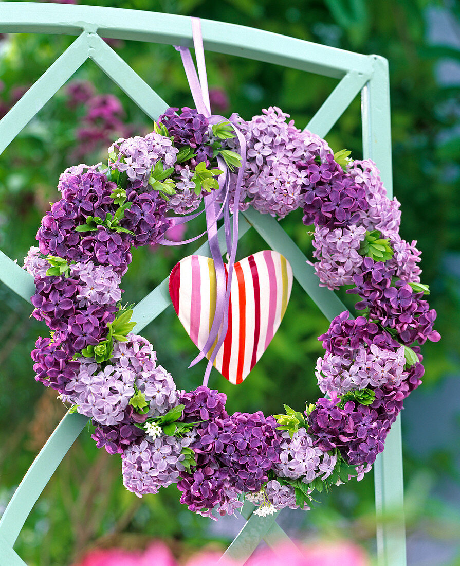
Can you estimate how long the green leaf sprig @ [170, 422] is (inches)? Estimated 2.0 inches.
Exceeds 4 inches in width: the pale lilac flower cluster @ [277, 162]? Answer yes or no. no
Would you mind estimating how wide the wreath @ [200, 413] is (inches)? Around 13.2 inches across.
